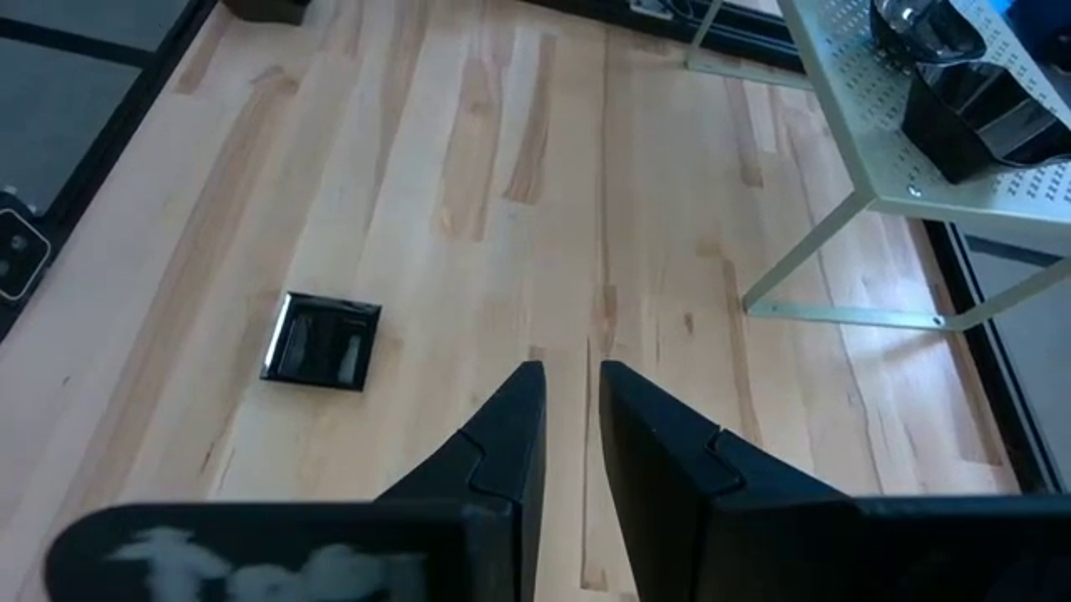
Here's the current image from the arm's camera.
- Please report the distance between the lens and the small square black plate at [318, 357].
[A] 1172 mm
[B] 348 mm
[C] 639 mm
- B
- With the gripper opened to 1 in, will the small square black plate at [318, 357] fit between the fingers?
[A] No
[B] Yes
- A
